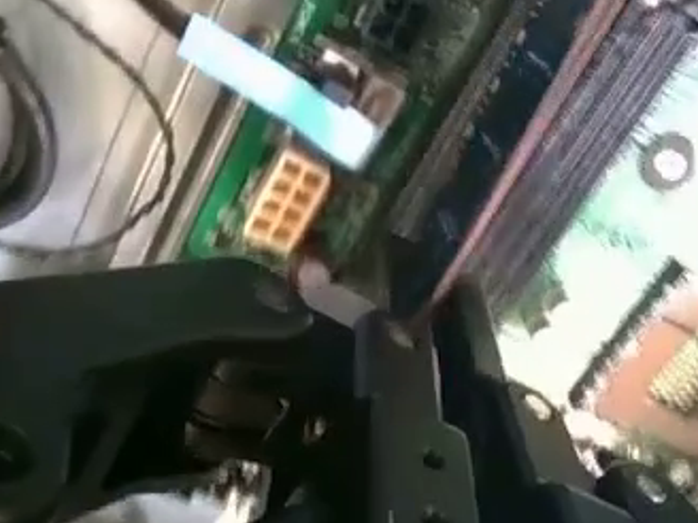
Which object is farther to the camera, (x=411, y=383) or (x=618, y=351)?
(x=618, y=351)

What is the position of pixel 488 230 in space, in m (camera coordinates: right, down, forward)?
(0.023, -0.005, 0.137)

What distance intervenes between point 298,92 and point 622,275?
84 mm

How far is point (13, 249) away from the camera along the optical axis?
7.37 inches

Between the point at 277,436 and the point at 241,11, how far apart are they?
3.57 inches

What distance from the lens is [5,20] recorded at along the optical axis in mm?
166

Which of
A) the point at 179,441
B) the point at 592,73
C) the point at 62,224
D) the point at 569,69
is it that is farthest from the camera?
the point at 62,224

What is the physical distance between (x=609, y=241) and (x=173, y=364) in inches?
4.49

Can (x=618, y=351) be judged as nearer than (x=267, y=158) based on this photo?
No

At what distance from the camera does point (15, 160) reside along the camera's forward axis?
17.8 centimetres

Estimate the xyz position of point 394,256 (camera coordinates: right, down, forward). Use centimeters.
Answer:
(0.9, -0.1, 15.6)

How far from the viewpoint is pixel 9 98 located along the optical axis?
0.176 metres

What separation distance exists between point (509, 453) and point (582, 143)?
79 mm

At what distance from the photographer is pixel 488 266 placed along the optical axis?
173 millimetres

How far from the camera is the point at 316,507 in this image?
8.6cm

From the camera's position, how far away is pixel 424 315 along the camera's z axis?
0.134 m

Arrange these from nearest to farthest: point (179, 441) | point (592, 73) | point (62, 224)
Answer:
point (179, 441) < point (592, 73) < point (62, 224)

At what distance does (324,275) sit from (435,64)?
0.045 m

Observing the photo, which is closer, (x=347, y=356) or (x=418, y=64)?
(x=347, y=356)

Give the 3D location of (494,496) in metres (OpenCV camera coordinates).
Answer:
(0.018, 0.029, 0.101)

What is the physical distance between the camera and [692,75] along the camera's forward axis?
0.532 ft

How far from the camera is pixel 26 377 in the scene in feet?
0.253

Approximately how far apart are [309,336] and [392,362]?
0.037ft
